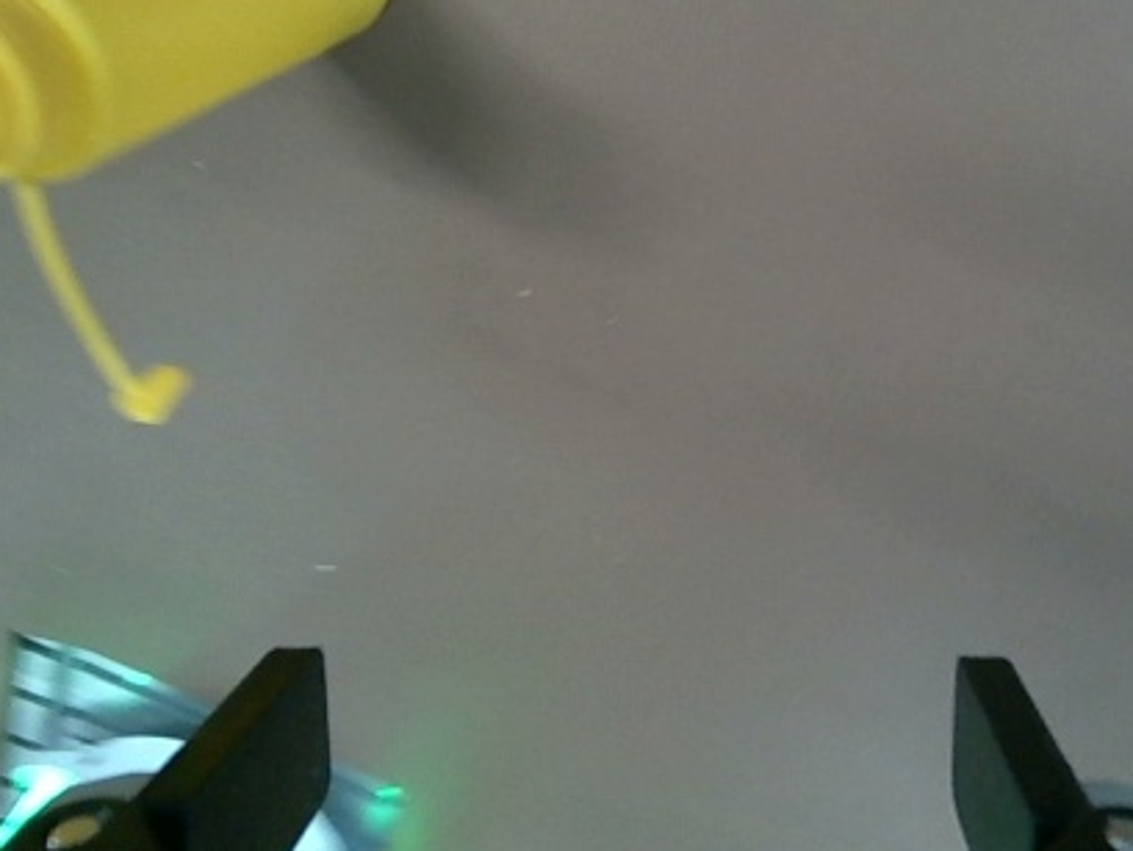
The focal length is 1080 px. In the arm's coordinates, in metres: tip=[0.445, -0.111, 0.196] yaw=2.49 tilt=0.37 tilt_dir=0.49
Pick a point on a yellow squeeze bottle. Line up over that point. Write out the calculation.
Yellow squeeze bottle: at (23, 56)
Going straight down, the gripper lands at: (781, 207)
Gap right in the image ≈ -0.129 m
Gap up in the image ≈ 0.078 m
Image right, in the arm's axes = (cos(yaw), sin(yaw)) = (cos(2.49), sin(2.49)) = (-0.795, 0.606)
Image up, in the arm's axes = (-sin(yaw), cos(yaw)) = (-0.606, -0.795)
Move = gap right × image right + gap up × image up = -0.129 × (-0.795, 0.606) + 0.078 × (-0.606, -0.795) = (0.055, -0.140) m
Target = tip + move = (0.445, -0.111) + (0.055, -0.140) = (0.500, -0.251) m
Distance to move = √(0.055² + (-0.140)²) = 0.150 m
Lined up before moving (within 0.02 m)? 0.150 ≥ 0.02, so no
